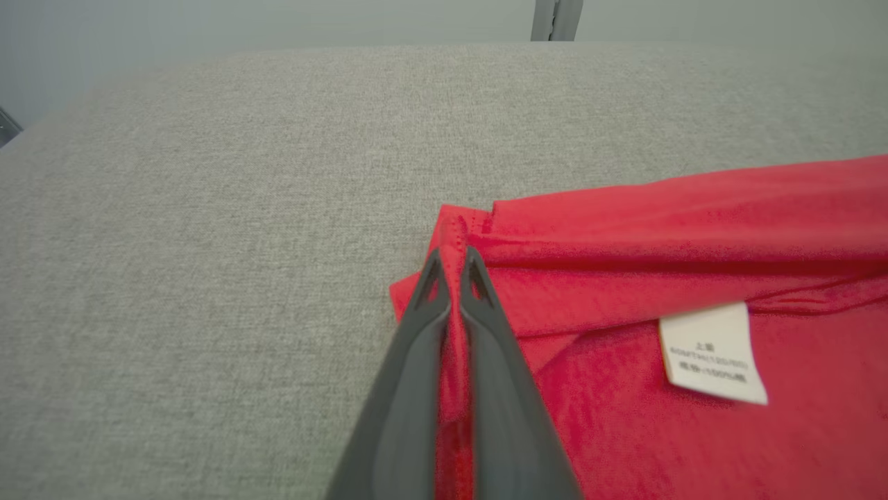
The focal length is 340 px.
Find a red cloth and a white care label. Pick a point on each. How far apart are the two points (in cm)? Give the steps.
Red cloth: at (716, 445), depth ≈ 8.8 cm
White care label: at (704, 335), depth ≈ 10.5 cm
Difference in the image plane ≈ 2.7 cm
Depth difference = 10.5 − 8.8 = 1.7 cm
Total distance = √(difference in the image plane² + depth difference²) = √(2.7² + 1.7²) = 3.2 cm
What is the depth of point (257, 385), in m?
0.105
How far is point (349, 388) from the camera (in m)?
0.104
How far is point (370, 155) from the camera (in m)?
0.172
